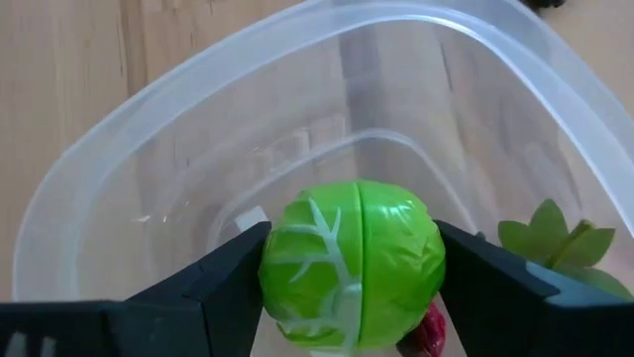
Q1. How far is the surface at (53,210) from where the picture was taken? Answer in inches.
A1. About 5.5in.

Q2. How far is the surface at (336,154) from where the picture was taken? Answer in inches.
A2. About 5.2in.

Q3. How far is the surface at (135,188) from where the picture was taken? Answer in inches.
A3. About 5.4in.

